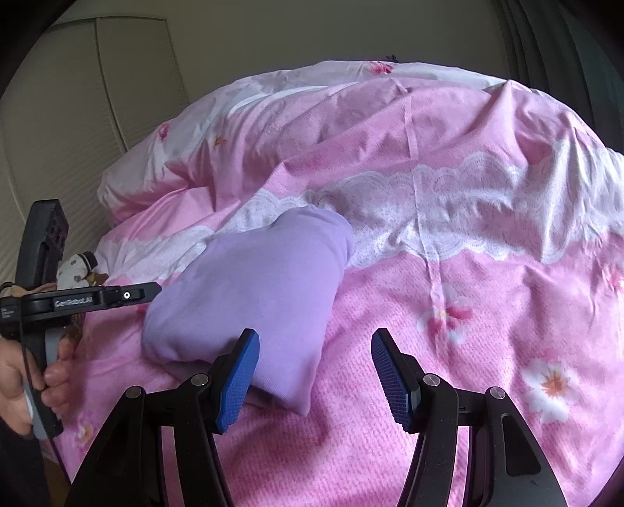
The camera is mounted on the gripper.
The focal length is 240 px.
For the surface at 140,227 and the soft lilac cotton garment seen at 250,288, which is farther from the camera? surface at 140,227
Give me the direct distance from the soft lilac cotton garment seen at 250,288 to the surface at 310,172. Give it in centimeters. 20.7
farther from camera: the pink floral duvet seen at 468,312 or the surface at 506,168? surface at 506,168
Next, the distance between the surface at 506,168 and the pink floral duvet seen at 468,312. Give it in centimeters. 17.9
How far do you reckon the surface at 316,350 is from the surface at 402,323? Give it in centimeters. 7.9
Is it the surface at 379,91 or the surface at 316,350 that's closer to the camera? surface at 316,350
